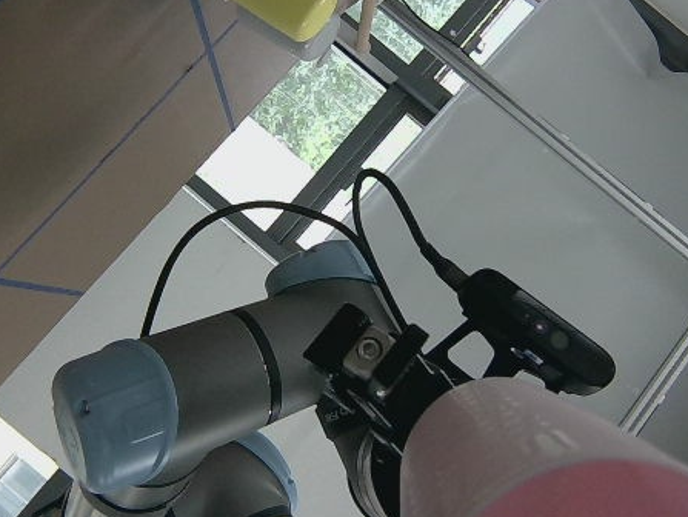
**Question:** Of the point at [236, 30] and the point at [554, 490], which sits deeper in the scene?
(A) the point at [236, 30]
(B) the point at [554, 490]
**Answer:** A

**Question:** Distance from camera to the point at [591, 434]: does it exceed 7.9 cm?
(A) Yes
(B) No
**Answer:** A

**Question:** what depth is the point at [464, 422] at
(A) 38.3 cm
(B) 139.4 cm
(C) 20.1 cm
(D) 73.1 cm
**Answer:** C

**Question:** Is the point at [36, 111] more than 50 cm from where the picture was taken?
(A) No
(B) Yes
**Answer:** B

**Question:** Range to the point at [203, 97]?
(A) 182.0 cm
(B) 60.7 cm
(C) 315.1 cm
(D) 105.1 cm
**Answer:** D

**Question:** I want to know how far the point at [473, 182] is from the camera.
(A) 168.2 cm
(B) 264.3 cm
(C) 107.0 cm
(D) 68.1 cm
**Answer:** B

